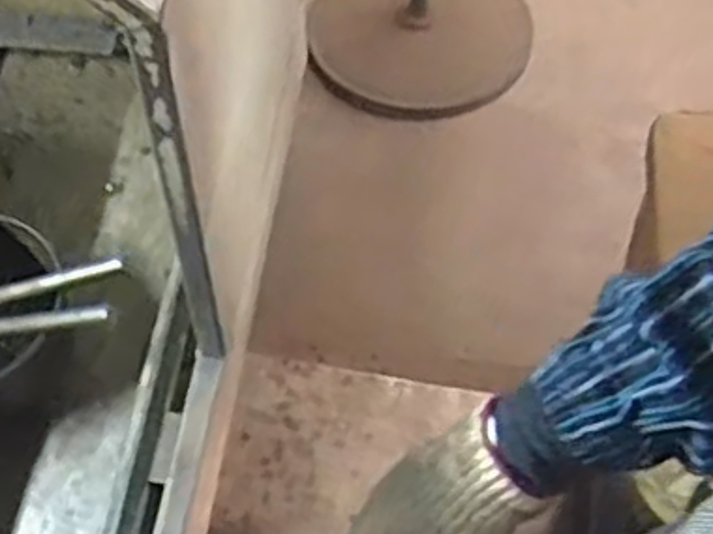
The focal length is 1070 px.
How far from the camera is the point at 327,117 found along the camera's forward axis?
6.965 ft

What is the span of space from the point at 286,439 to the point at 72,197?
2.233 feet

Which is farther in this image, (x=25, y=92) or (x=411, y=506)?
(x=25, y=92)

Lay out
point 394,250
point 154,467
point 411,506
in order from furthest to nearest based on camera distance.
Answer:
point 394,250
point 154,467
point 411,506

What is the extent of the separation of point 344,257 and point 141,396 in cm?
103.8

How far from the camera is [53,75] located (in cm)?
113.1

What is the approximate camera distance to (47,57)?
3.713ft

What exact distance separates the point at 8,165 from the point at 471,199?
1138 mm

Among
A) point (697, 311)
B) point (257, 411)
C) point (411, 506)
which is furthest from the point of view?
point (257, 411)

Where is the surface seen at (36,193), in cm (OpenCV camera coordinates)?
(-32.2, -7.4, 106.5)

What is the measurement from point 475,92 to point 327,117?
0.381 meters

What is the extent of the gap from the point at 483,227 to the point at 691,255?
1562mm

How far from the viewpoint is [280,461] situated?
1.602m

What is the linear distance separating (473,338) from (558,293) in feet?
0.658

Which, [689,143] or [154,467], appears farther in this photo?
[689,143]

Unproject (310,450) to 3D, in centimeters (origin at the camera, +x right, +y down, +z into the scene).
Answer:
(-7.0, 27.8, 161.9)

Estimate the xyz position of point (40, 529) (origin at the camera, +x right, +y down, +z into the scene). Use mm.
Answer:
(-258, 214, 862)

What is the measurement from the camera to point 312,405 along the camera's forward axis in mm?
1661

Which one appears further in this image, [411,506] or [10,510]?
[10,510]

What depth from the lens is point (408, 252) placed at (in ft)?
6.391

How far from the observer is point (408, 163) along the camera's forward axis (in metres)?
2.112

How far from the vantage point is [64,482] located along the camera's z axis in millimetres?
881

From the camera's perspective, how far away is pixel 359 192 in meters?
2.031
